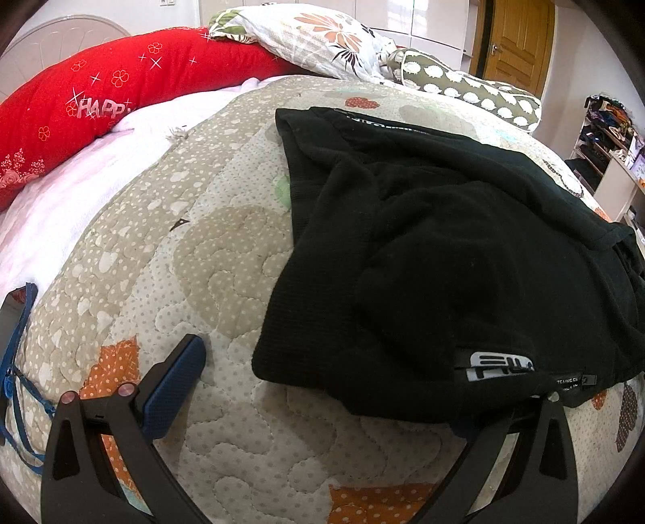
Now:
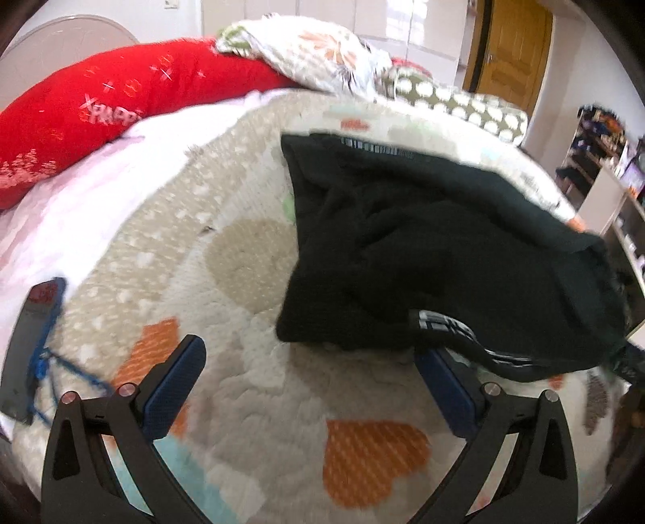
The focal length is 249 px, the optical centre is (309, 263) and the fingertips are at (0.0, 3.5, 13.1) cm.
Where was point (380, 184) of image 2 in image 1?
[395, 162]
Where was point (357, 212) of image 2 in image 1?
[369, 193]
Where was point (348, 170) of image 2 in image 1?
[357, 145]
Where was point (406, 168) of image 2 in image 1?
[425, 143]
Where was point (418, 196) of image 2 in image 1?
[442, 176]
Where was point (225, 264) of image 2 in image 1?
[197, 267]
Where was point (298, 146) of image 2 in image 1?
[296, 121]
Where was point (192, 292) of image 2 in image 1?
[155, 305]
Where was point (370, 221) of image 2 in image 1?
[387, 204]
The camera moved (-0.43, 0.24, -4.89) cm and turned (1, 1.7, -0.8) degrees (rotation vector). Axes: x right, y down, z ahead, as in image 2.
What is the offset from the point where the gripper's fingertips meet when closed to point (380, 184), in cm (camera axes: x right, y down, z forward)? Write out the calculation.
Same point in image 1: (395, 162)
Lens distortion: too large to triangulate
Depth by eye ≈ 21.5 cm
Right of the camera ≈ 6.5 cm
Down from the camera ≈ -7.3 cm
From the fingertips = (right, down, depth) − fingertips = (6.5, -7.3, 21.5) − (0.0, 3.5, 13.1) = (6.5, -10.8, 8.4) cm
Would the fingertips close on that exact spot? no
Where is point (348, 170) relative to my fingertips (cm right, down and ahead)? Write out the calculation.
Same point in image 1: (357, 145)
Lens distortion: too large to triangulate
Depth by eye ≈ 22.6 cm
Right of the camera ≈ 3.8 cm
Down from the camera ≈ -9.0 cm
From the fingertips = (right, down, depth) − fingertips = (3.8, -9.0, 22.6) − (0.0, 3.5, 13.1) = (3.8, -12.5, 9.5) cm
Would the fingertips close on that exact spot? no
